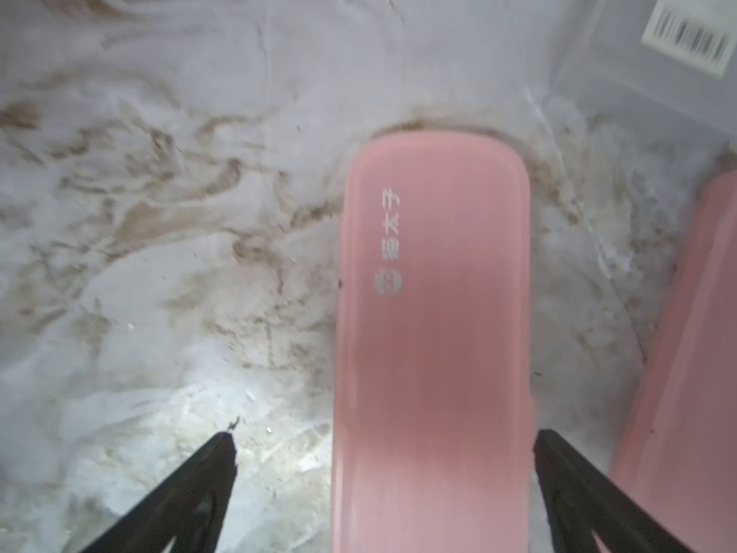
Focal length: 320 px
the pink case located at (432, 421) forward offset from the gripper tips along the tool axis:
0.8 inches
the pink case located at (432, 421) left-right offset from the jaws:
0.6 inches right
